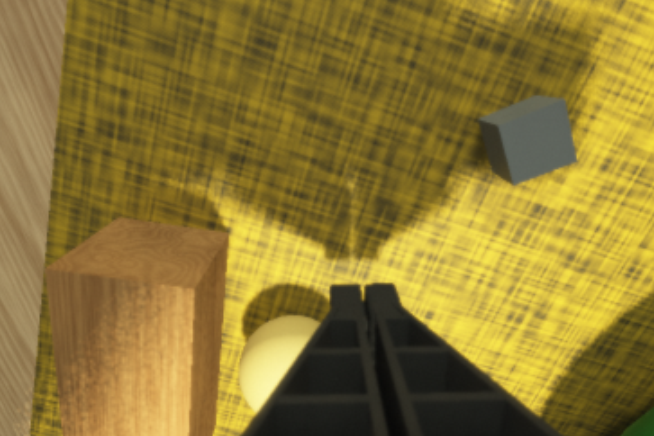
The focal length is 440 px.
* **distance, fingertips to the block at 528,139 (cm):** 7.2
* **the block at 137,363 distance from viewpoint (cm):** 13.2
* **gripper move toward pixel 20,433 (cm; use signs: + is right and down and forward):** [-15.4, 8.8, 4.1]
* **the block at 137,363 lateral offset from jaws (cm; count right as positive):** -6.8
* **alignment offset from the gripper's centerline to pixel 572,63 (cm; positive means right and down):** [6.8, -7.1]
